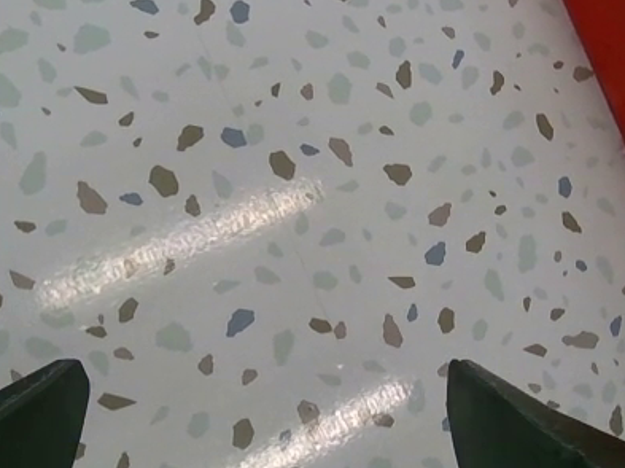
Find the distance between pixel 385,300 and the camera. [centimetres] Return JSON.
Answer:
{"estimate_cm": 37.5}
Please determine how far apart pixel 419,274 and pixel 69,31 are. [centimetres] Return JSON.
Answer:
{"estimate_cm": 24.7}
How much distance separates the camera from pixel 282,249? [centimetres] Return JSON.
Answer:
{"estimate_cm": 35.9}
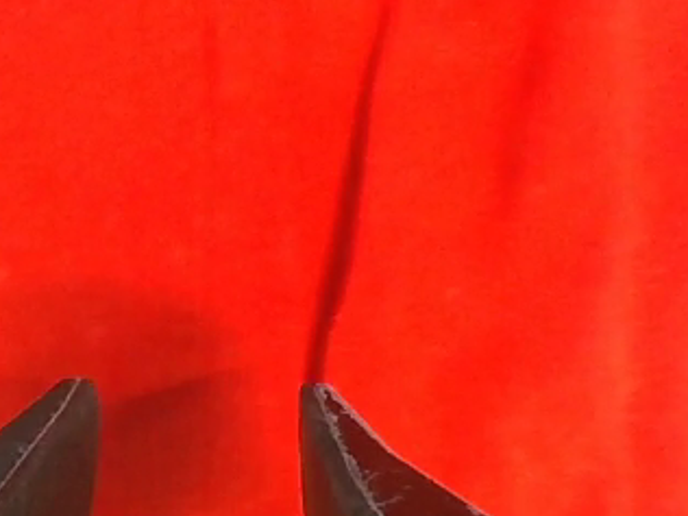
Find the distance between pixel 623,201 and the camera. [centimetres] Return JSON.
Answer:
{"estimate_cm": 21.0}
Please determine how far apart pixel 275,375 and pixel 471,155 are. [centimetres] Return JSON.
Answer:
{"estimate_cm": 6.5}
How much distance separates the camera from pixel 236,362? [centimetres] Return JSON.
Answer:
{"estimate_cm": 17.8}
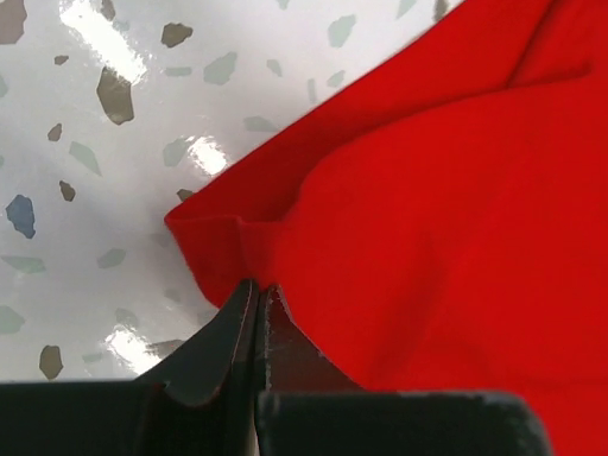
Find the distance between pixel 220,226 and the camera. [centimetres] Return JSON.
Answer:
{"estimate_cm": 17.7}
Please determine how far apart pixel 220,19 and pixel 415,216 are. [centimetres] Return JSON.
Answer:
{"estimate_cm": 12.4}
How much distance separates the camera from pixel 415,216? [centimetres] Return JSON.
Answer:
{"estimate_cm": 22.3}
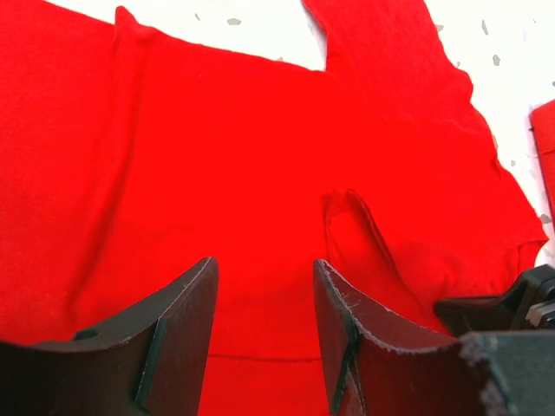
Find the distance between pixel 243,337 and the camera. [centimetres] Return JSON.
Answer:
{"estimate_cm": 24.5}
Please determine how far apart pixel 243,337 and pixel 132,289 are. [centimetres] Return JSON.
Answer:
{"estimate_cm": 8.5}
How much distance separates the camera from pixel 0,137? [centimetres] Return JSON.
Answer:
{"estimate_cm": 21.5}
